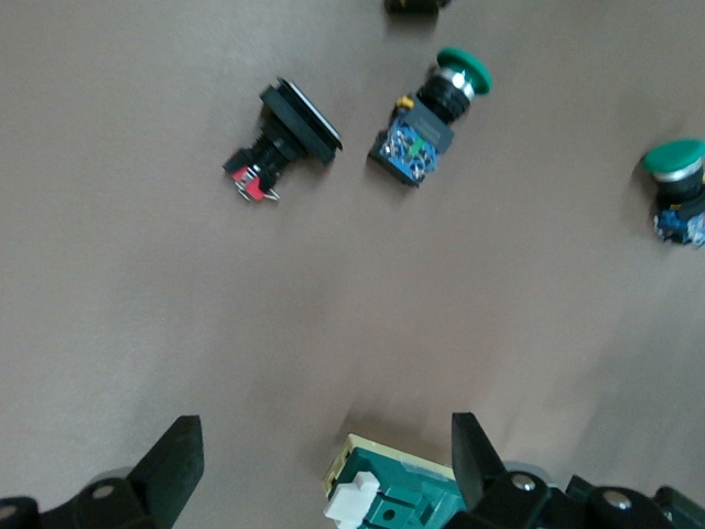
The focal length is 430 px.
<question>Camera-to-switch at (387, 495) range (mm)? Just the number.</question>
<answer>273</answer>
